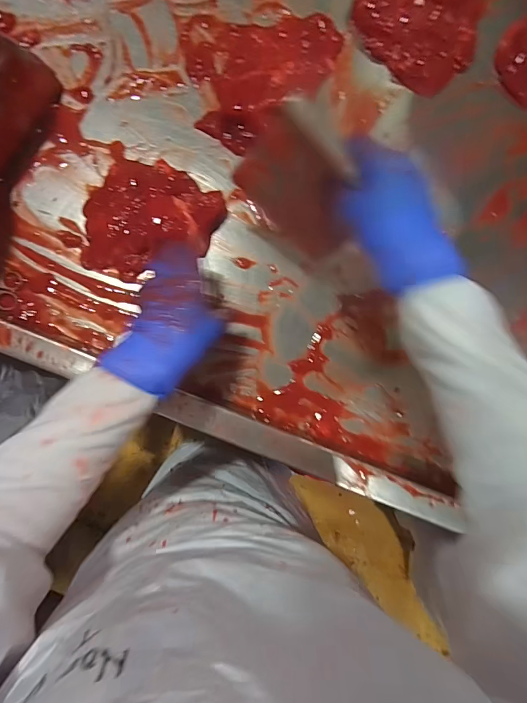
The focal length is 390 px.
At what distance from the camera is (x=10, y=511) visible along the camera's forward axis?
27.9 centimetres

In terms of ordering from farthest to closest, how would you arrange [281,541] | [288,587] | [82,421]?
[281,541] → [82,421] → [288,587]

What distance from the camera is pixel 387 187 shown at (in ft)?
1.11

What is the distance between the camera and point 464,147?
561mm

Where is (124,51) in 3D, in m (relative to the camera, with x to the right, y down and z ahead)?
(-0.199, -0.427, 0.536)

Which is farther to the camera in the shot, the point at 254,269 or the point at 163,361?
the point at 254,269

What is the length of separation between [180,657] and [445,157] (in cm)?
64.6

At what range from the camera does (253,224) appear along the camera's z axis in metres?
0.54

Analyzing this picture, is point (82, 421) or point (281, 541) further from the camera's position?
point (281, 541)

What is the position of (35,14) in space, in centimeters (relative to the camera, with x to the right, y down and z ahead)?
(-32.1, -47.5, 52.6)

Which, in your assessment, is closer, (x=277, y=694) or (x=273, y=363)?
(x=277, y=694)

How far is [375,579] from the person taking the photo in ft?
4.35

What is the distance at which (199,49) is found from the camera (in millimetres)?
544

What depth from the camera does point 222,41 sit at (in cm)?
54.5

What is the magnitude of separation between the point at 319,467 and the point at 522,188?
0.49 meters

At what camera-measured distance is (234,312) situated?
527 mm

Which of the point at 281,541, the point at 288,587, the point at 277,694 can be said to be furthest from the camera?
the point at 281,541

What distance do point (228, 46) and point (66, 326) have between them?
460mm

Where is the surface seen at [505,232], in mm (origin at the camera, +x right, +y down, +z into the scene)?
(351, -173, 569)

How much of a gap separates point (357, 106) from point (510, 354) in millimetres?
457

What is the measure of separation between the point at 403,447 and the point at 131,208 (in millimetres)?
485

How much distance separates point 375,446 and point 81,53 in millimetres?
680

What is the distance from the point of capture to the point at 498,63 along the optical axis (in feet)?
1.92
